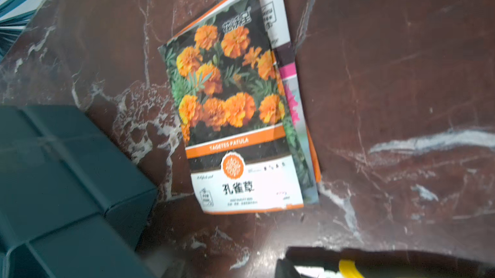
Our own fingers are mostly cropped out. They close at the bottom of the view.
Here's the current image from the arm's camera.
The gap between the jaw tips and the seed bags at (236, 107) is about 137 mm.
